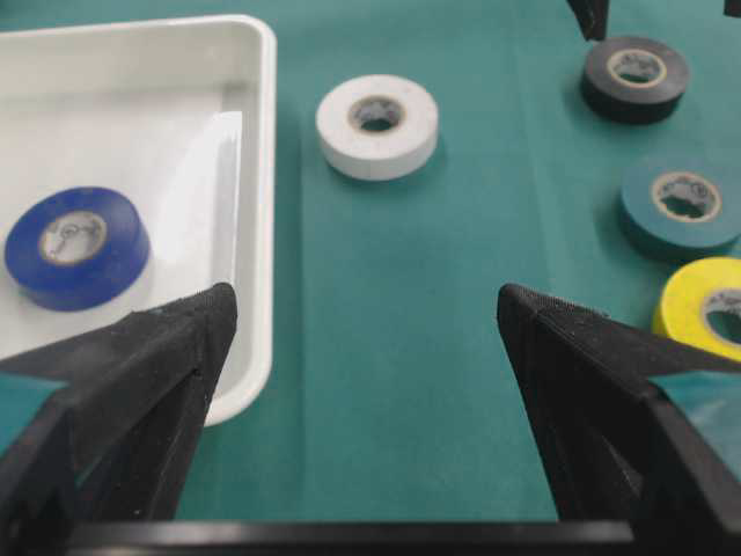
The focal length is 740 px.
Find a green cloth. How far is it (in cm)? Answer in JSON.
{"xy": [387, 416], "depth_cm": 36.8}
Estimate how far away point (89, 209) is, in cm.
42.3
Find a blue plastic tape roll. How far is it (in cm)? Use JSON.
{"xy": [78, 248], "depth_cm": 41.9}
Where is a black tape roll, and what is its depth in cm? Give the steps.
Pixel: (637, 78)
Edges: (585, 68), (683, 92)
Span in pixels = √((683 - 585)² + (92 - 68)²) = 101 px
Real span ≈ 6.3 cm
Distance = focal length · real span / span in pixels = 740 · 6.3 / 101 = 46.2 cm
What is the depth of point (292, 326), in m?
0.400
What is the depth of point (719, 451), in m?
0.088
